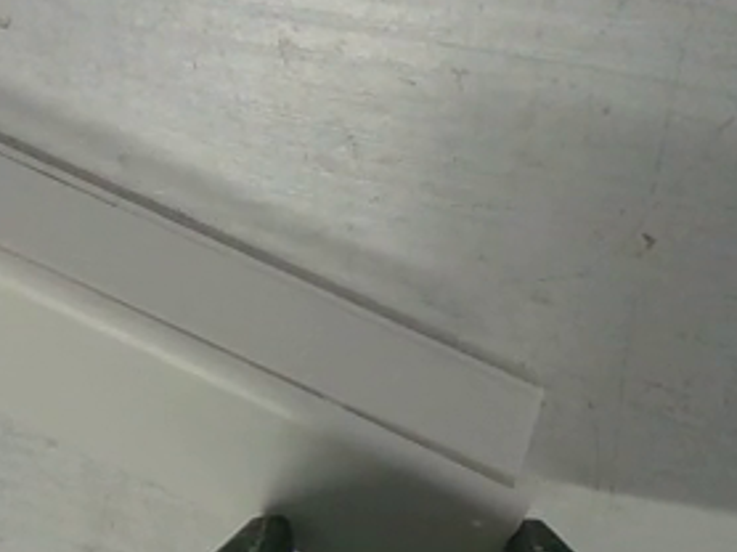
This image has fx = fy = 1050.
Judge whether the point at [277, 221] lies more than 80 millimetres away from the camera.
yes

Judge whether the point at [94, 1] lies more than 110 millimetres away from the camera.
yes

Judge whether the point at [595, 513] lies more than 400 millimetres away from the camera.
no

